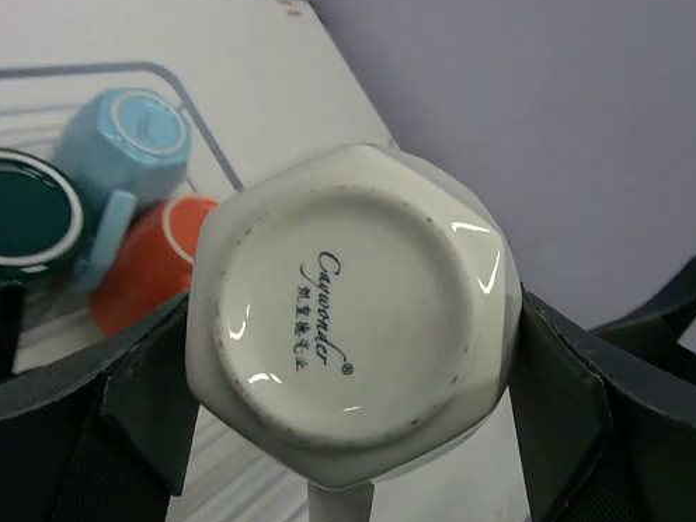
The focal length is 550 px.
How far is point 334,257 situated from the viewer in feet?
0.32

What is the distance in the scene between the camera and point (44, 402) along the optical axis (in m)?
0.08

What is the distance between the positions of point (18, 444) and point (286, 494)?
38.7 centimetres

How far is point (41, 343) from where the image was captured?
38.0 centimetres

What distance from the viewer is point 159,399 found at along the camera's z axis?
0.389 ft

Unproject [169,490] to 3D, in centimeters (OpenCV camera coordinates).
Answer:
(-3.9, 5.0, 12.4)

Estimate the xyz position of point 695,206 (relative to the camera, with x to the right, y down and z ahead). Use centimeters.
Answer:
(39.0, -6.1, 58.3)

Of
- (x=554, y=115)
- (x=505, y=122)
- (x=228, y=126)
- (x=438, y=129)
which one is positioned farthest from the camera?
(x=438, y=129)

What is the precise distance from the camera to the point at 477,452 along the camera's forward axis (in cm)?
57.7

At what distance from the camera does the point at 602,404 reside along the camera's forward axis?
80 millimetres

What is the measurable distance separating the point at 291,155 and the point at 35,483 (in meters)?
0.55

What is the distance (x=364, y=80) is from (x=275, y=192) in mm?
763

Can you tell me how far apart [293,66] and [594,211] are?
0.42 meters

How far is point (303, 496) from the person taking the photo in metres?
0.44

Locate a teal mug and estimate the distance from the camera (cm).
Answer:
[6, 216], 29.6 cm

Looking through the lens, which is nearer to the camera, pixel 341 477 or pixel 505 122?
pixel 341 477

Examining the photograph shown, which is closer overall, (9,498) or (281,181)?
(9,498)

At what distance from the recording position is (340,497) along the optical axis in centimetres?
12.5
